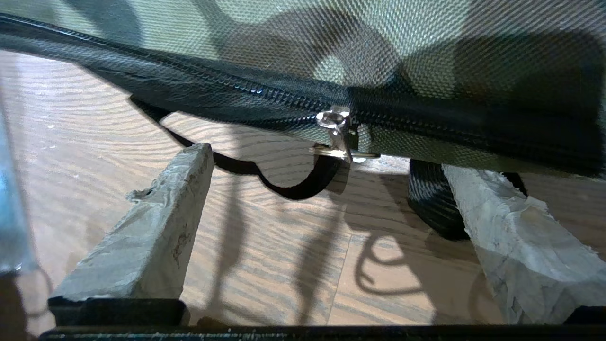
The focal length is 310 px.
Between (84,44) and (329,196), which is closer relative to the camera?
(84,44)

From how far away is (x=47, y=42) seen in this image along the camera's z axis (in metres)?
0.120

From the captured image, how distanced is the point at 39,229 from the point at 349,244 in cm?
43.5

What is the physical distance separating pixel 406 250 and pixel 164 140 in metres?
0.269

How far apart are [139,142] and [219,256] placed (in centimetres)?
15.7

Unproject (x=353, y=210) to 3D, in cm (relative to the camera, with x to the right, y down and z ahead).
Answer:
(4.5, 3.6, 28.0)

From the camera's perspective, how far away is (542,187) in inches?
8.78

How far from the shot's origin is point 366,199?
273 mm

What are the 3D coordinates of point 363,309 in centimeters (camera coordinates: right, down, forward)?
(5.8, 13.6, 29.9)

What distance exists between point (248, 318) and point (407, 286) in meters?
0.183

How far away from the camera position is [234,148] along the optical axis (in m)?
0.305

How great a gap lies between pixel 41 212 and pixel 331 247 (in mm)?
405

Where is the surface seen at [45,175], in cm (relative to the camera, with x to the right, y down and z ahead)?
(-34.2, 0.6, 40.0)

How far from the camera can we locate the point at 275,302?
1.087 feet

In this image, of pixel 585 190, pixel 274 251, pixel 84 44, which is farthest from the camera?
pixel 274 251

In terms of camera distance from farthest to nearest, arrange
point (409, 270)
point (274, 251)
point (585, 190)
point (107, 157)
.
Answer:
point (107, 157), point (274, 251), point (409, 270), point (585, 190)

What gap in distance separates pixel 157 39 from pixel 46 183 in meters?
0.421

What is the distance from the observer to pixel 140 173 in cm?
35.1

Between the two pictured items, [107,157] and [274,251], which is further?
[107,157]

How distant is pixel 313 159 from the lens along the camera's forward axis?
281 millimetres

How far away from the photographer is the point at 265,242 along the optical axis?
31.8cm

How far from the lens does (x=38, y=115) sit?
15.03 inches

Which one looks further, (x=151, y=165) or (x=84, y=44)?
(x=151, y=165)
